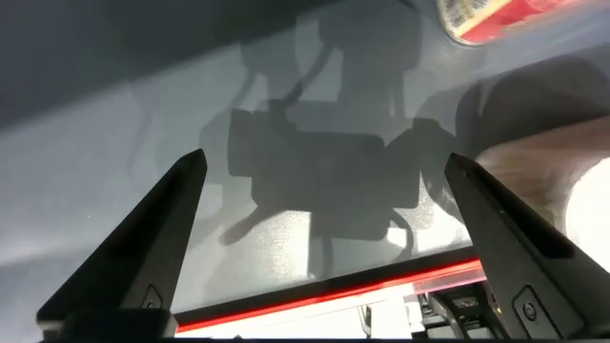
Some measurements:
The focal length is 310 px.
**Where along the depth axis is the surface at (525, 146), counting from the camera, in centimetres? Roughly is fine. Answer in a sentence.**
Relative to the camera, the surface at (525, 146) sits at a depth of 14 centimetres.

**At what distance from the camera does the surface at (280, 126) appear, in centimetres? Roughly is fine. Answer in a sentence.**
Looking through the camera, the surface at (280, 126) is about 17 centimetres away.

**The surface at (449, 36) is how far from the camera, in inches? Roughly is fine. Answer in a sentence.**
The depth of the surface at (449, 36) is 6 inches.

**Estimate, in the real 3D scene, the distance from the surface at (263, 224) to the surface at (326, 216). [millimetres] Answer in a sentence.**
The distance from the surface at (263, 224) to the surface at (326, 216) is 35 millimetres.

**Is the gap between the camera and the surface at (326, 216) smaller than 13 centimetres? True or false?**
False.

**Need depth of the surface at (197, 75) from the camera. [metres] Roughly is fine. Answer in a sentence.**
Looking through the camera, the surface at (197, 75) is about 0.17 metres away.

